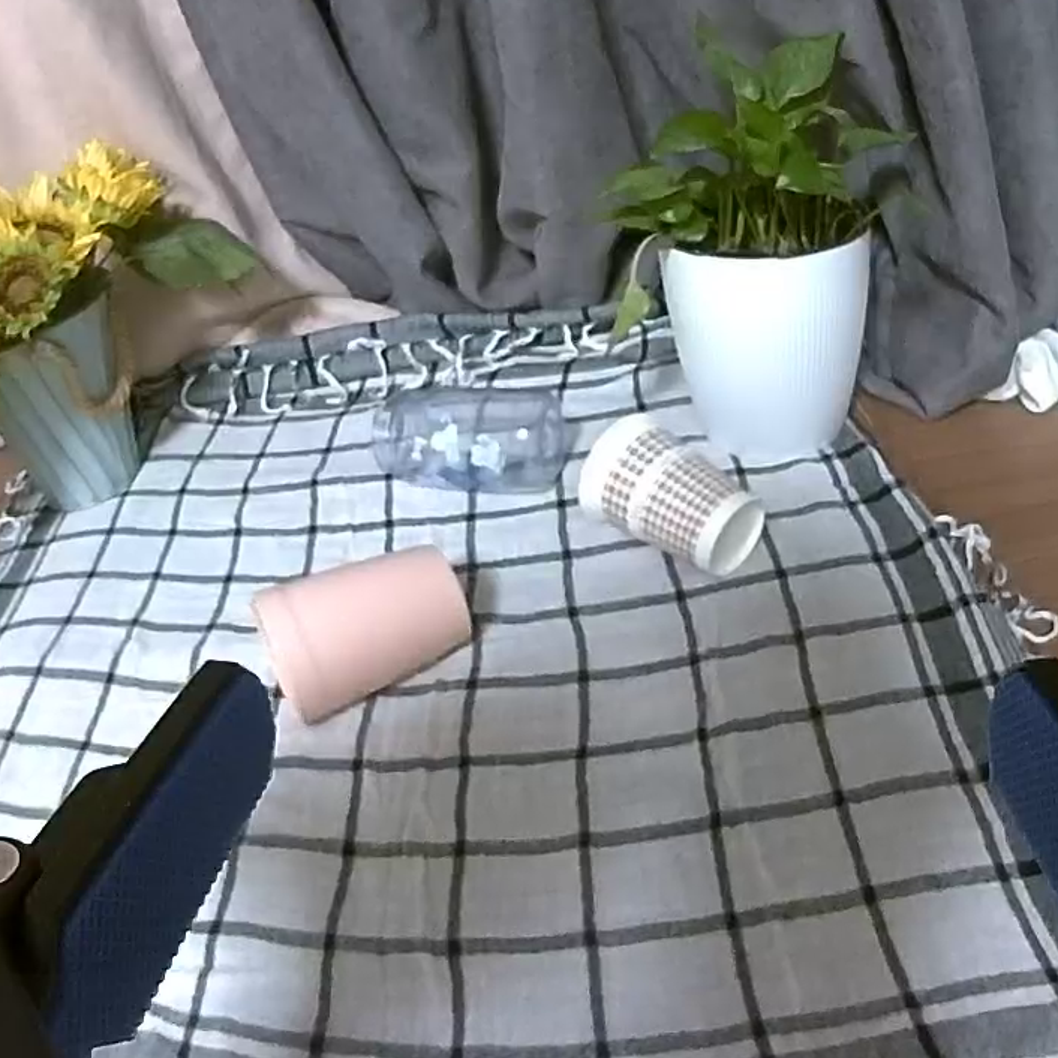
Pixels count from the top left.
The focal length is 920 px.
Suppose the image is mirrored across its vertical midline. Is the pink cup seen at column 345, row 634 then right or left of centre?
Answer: right
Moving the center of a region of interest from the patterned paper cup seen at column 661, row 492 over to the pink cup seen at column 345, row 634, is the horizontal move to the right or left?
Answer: left
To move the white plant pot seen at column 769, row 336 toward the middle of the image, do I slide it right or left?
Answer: left
